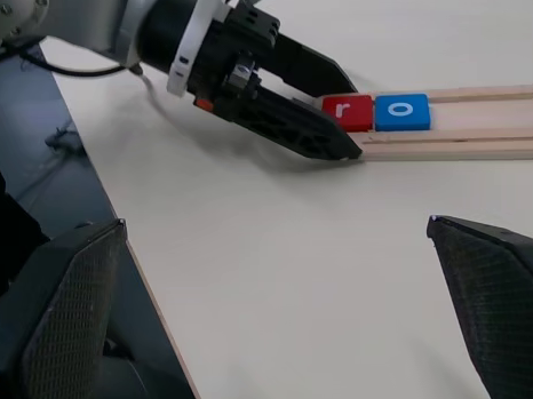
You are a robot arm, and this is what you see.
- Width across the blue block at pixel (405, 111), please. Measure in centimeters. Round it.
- 3 cm
